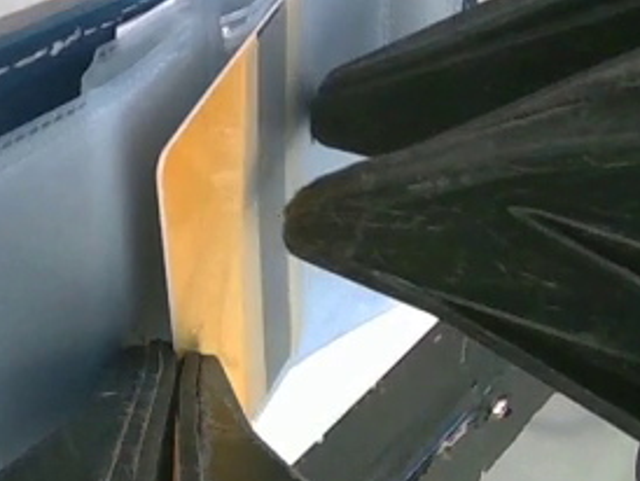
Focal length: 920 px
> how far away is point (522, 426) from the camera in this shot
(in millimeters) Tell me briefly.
From the lens, point (522, 426) is about 403 mm away.
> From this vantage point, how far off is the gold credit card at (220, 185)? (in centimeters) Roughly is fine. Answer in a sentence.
From the viewpoint of this photo, the gold credit card at (220, 185) is 15 cm away.
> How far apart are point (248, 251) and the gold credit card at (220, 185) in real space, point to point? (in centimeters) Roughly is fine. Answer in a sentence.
The segment joining point (248, 251) and the gold credit card at (220, 185) has a length of 2 cm.
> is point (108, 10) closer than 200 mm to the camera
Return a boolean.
True
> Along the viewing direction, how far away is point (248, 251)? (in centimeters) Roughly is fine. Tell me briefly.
Measured from the camera, point (248, 251) is 17 cm away.
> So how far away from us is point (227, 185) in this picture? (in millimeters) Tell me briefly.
The range from the camera to point (227, 185) is 152 mm.
